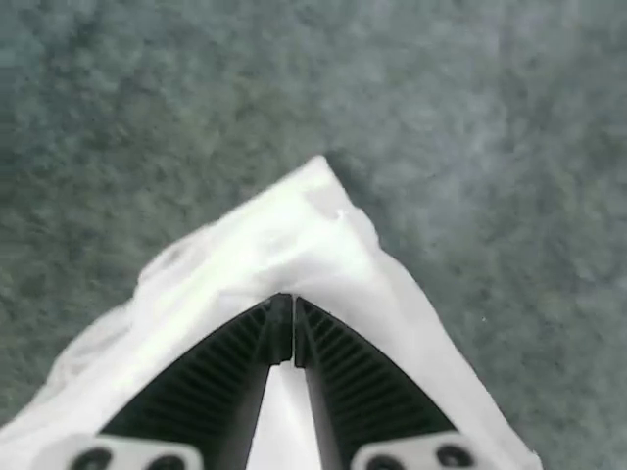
How far is the white shirt at (295, 230) away from pixel (219, 71), in cm? Tell me briefly.
Looks like 5 centimeters.

Measure the straight-line distance from pixel (509, 309) to pixel (522, 132). Measure in cm. Tell me briefly.
I get 6 centimeters.

Judge whether the white shirt at (295, 230) lies more than 30 centimeters away from the camera.
no

Pixel (89, 257) closer than 8 centimeters to the lens?
no

Estimate the camera's range to pixel (219, 71). Measure in cm. Tell me briefly.
It's roughly 12 centimeters from the lens.

Let me know the depth of pixel (509, 309). Measure in cm. Tell me briefly.
Looks like 14 centimeters.

From this vantage point, how far off is pixel (522, 132), in cm? Tell me briefly.
About 13 centimeters.

